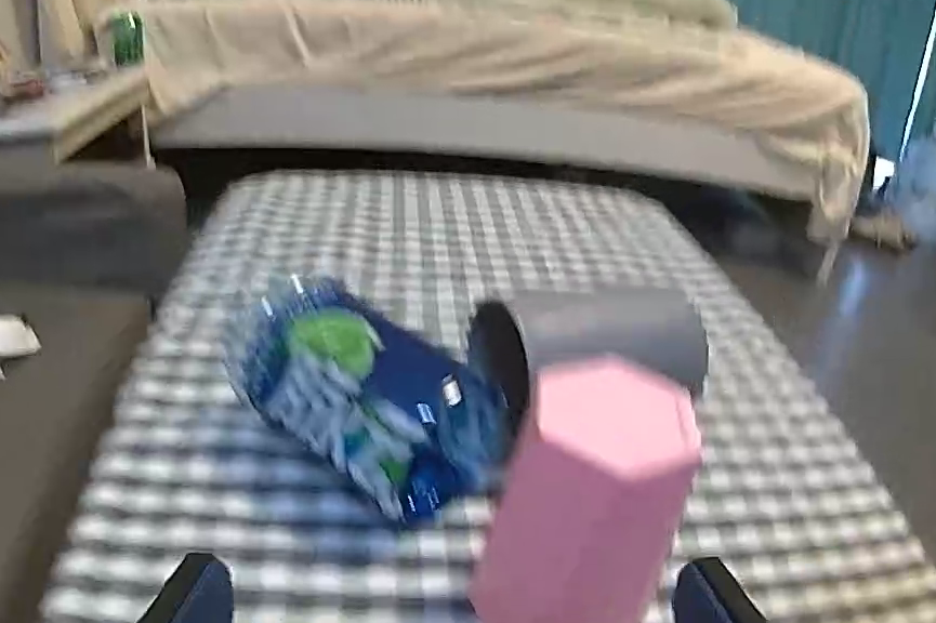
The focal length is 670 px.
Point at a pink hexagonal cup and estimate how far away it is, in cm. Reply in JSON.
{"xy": [605, 459], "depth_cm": 17.1}
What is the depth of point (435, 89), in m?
1.403
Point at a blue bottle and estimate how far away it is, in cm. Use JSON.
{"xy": [377, 400], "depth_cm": 23.7}
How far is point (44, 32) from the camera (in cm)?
120.0
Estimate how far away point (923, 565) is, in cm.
26.1
